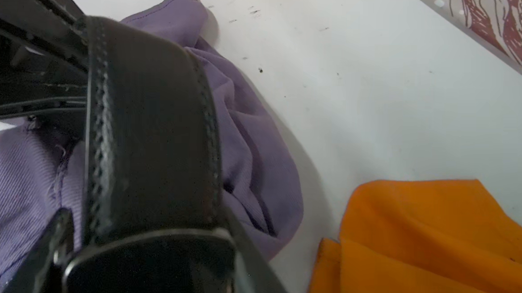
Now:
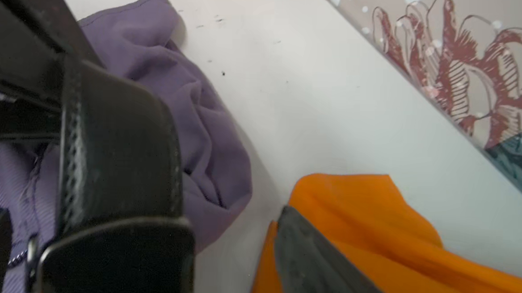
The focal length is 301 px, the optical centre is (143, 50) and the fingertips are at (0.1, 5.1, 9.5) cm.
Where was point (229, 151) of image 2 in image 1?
[274, 161]
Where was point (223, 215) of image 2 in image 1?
[271, 243]
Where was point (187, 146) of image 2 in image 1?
[226, 158]
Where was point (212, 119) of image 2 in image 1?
[250, 125]
